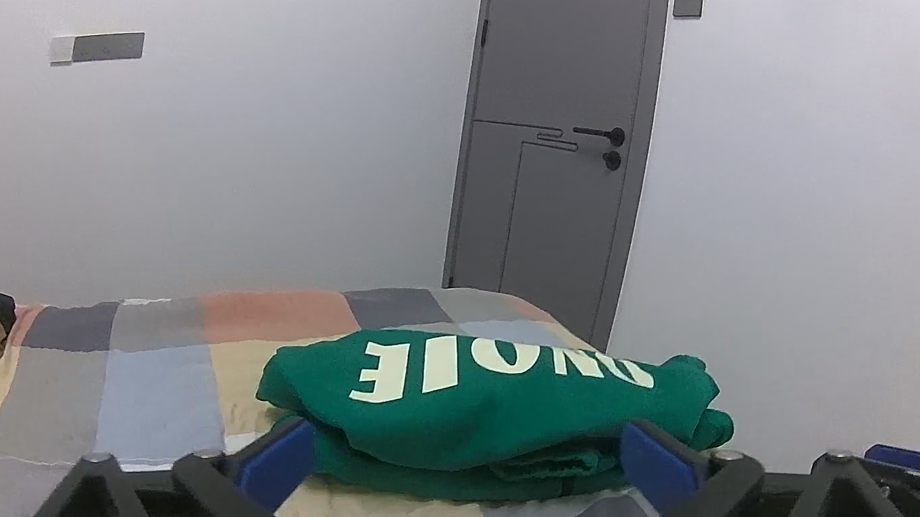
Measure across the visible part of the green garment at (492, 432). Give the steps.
Actual size: about 20.1 cm
Edge pixels: (486, 500), (501, 341)
Apparent size = sqrt((501 - 486)^2 + (500 - 341)^2) = 160 px
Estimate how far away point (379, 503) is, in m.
0.565
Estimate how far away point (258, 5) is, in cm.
142.9
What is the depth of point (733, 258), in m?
1.098
